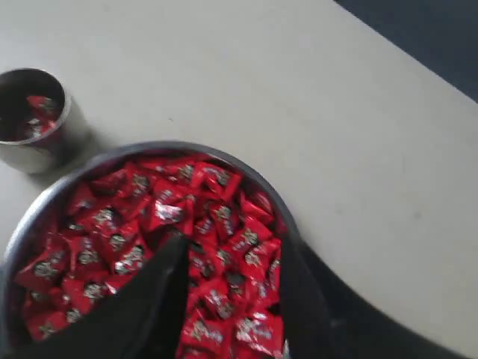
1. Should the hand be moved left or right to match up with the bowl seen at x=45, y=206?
Left.
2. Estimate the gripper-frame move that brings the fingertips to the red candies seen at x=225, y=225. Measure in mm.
8 mm to the left, 91 mm down, 181 mm forward.
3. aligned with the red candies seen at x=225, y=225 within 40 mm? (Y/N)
N.
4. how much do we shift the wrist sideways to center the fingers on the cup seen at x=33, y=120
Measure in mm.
166 mm to the left.
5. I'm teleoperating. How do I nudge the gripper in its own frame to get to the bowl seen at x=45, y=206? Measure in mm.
147 mm to the left, 60 mm down, 159 mm forward.
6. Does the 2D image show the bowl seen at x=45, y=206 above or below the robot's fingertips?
Above.
